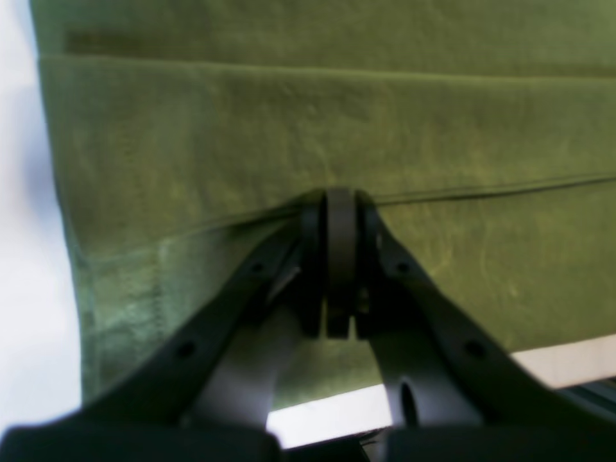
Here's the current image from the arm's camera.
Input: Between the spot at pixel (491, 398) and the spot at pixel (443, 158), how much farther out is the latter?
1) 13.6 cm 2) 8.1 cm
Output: 2
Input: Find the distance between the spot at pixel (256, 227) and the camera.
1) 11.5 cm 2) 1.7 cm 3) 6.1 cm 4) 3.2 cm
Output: 1
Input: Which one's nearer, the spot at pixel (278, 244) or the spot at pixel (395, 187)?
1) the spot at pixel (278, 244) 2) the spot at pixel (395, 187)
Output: 1
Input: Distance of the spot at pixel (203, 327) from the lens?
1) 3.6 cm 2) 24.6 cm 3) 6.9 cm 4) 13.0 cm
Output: 3
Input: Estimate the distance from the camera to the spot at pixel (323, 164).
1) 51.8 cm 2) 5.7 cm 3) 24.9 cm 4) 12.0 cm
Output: 4
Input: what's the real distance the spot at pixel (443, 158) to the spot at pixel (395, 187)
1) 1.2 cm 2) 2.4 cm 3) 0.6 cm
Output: 2
